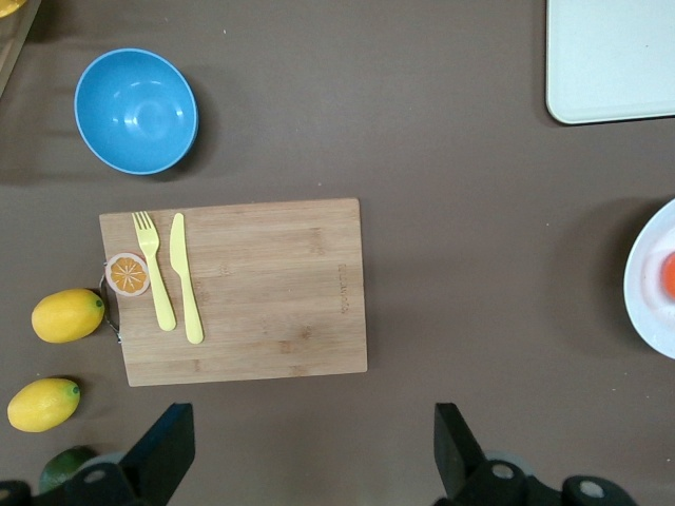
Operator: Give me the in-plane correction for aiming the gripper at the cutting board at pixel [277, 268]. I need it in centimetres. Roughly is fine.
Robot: 7 cm to the left, 2 cm up
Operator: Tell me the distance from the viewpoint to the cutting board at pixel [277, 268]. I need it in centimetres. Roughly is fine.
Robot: 53 cm
